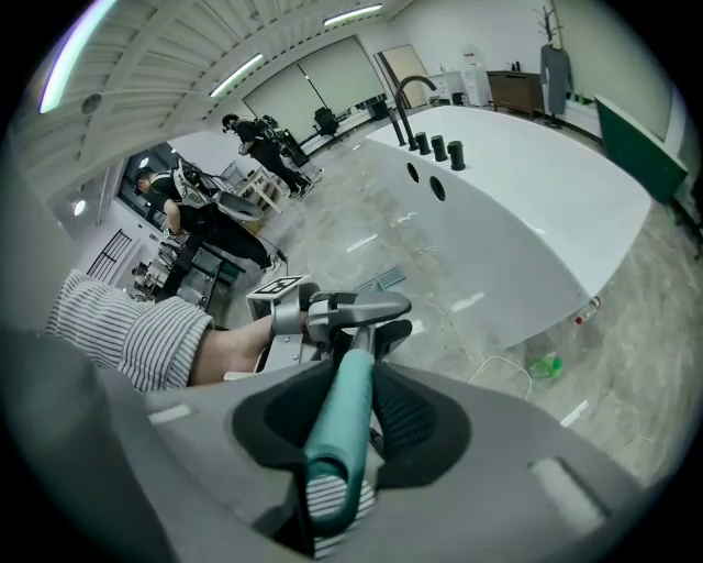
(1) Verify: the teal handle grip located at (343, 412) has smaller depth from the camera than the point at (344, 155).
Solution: Yes.
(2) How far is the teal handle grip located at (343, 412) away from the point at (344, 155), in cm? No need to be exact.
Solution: 367 centimeters.
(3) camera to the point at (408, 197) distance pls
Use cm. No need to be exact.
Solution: 96 centimeters.
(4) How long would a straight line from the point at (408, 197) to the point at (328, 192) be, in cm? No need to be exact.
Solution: 144 centimeters.
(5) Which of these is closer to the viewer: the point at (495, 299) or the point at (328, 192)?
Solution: The point at (495, 299).
